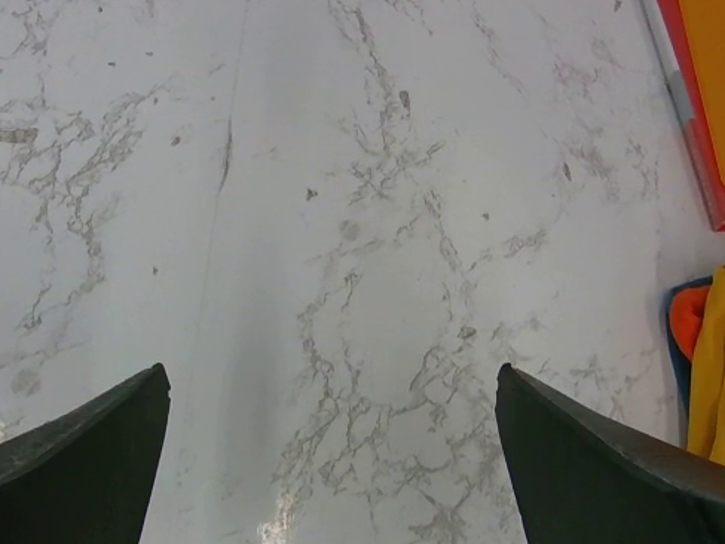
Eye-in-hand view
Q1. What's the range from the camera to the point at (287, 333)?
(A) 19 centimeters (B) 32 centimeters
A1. B

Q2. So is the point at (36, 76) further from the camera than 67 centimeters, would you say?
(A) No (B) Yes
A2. A

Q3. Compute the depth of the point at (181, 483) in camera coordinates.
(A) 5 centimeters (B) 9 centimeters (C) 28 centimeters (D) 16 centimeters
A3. C

